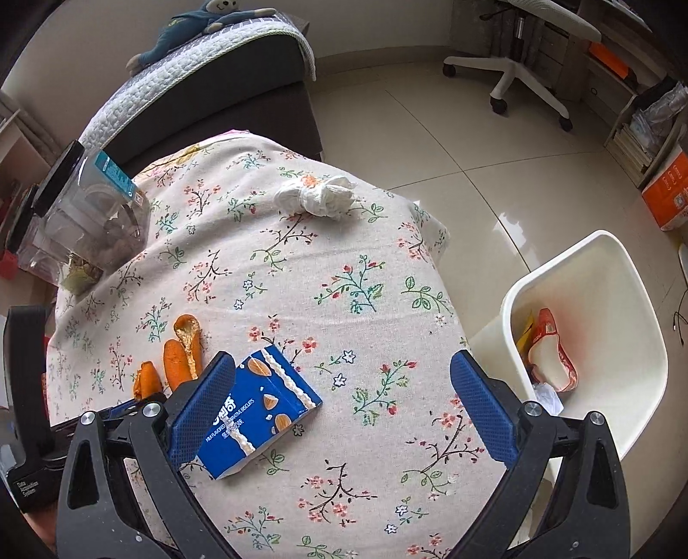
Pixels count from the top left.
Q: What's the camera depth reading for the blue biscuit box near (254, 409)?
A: 15.6 centimeters
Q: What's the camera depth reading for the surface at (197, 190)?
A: 26.8 centimeters
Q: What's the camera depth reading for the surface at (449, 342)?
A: 17.3 centimeters
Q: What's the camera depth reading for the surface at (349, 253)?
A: 21.1 centimeters
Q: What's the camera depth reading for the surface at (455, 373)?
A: 10.3 centimeters
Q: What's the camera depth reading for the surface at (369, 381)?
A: 17.2 centimeters
